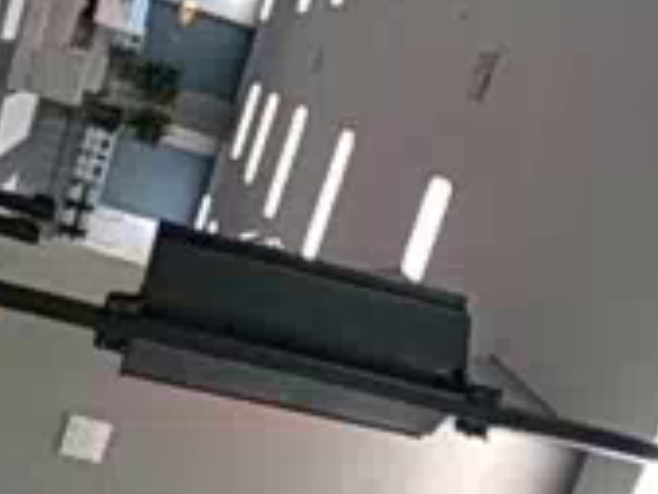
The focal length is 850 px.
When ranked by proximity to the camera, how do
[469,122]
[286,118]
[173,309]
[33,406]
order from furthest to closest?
[286,118] → [469,122] → [33,406] → [173,309]

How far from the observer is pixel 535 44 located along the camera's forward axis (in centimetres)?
382.6

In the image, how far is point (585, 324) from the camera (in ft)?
9.614

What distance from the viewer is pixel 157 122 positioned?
12189 mm

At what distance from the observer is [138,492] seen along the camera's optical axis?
2.433 metres

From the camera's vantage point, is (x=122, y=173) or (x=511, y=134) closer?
(x=511, y=134)

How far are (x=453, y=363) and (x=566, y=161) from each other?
69.18 inches

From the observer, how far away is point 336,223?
246.91 inches

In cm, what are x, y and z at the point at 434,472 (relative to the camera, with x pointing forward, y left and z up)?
(263.0, -31.7, -69.0)

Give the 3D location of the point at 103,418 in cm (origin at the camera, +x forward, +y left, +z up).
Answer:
(236.4, 63.7, -47.9)

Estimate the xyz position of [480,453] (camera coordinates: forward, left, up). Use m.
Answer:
(2.656, -0.464, -0.636)

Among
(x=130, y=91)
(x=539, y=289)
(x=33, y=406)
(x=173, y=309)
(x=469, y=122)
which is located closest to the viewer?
(x=173, y=309)

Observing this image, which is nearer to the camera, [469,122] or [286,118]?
[469,122]

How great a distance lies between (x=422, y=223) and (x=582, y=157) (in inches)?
57.76

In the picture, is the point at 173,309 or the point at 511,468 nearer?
the point at 173,309

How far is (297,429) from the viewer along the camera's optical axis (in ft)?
8.196

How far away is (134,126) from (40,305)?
36.603 feet

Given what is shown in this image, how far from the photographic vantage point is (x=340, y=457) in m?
2.547

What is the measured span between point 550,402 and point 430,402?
4.669 ft

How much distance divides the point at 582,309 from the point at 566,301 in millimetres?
102

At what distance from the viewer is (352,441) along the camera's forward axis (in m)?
2.546

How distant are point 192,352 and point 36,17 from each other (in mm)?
5399

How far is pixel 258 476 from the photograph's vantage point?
8.207ft
